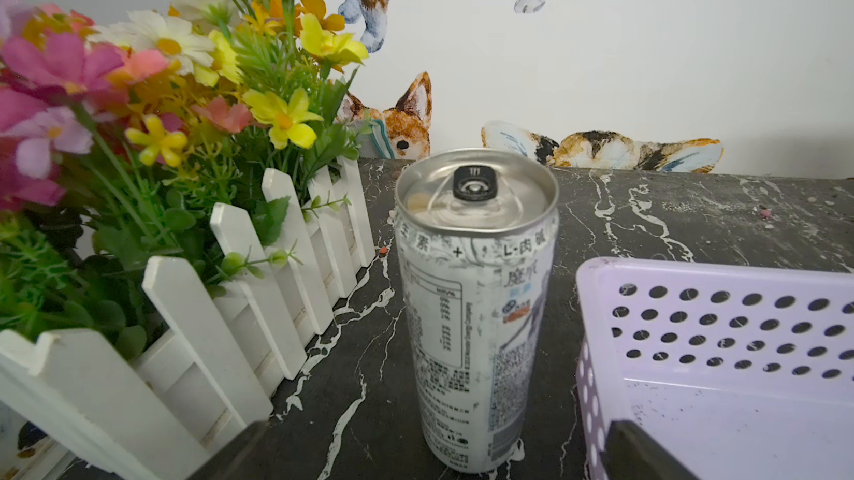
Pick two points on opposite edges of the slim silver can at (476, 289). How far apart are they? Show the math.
Actual span ≈ 14.6 cm
Endpoints: (476, 149), (476, 472)
Apparent span = 472 - 149 = 323 px
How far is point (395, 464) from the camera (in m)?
0.19
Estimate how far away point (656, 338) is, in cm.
19.7
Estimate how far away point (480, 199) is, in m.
0.11
